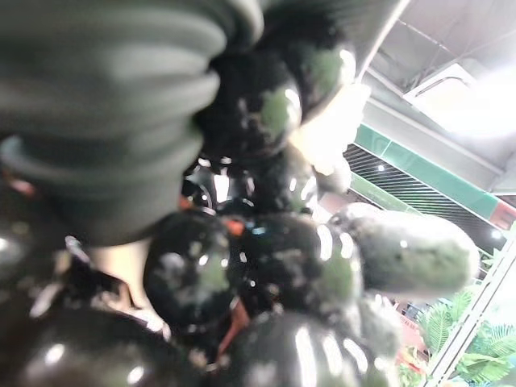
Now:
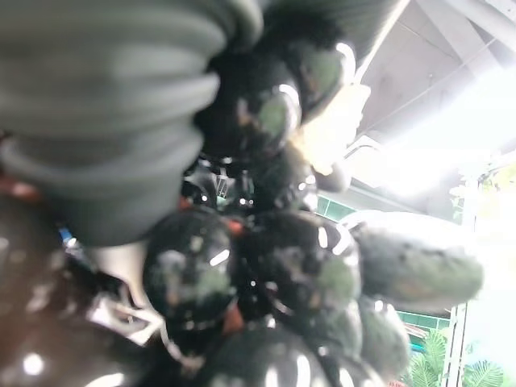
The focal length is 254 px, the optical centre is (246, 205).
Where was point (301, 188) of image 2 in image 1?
moved
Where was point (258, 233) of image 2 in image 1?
on the gripper
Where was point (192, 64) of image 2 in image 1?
on the gripper
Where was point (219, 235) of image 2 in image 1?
on the gripper
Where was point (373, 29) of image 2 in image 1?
on the gripper
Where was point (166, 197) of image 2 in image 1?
on the gripper
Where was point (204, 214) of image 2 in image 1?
on the gripper
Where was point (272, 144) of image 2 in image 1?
on the gripper
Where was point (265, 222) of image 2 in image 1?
on the gripper
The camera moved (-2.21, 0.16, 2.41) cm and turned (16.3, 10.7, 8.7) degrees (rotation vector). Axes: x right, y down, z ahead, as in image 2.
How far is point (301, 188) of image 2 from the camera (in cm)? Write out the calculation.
In image 1: it moved, so can't triangulate
Depth ≈ 8.5 cm
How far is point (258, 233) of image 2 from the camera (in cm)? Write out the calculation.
In image 1: it moves with the camera, so can't triangulate
Depth ≈ 7.0 cm
